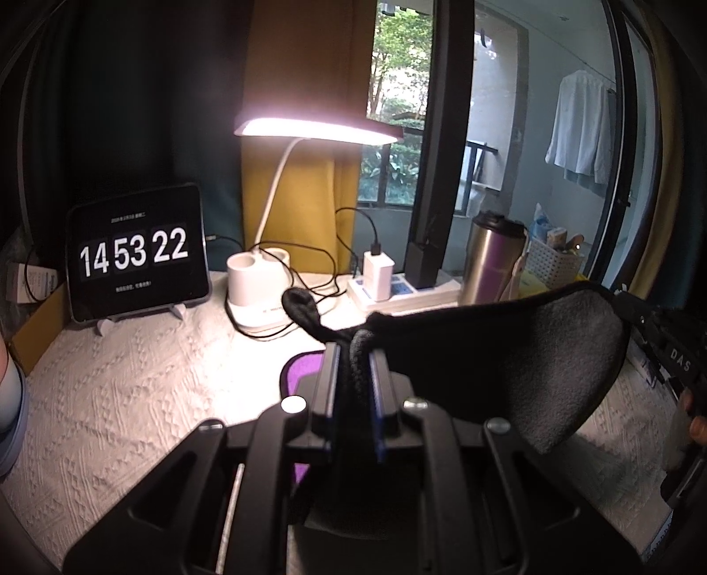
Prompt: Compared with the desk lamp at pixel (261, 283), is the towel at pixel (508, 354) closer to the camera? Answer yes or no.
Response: Yes

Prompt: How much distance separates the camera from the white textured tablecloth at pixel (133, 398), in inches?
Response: The white textured tablecloth at pixel (133, 398) sits about 7.9 in away.

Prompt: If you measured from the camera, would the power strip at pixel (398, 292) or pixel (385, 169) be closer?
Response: The power strip at pixel (398, 292) is the nearer one.

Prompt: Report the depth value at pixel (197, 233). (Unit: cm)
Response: Somewhere near 35.1 cm.

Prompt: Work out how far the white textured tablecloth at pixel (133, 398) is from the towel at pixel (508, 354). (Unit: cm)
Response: My estimate is 35.2 cm.

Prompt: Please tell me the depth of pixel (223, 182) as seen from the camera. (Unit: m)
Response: I'd say 0.355 m.

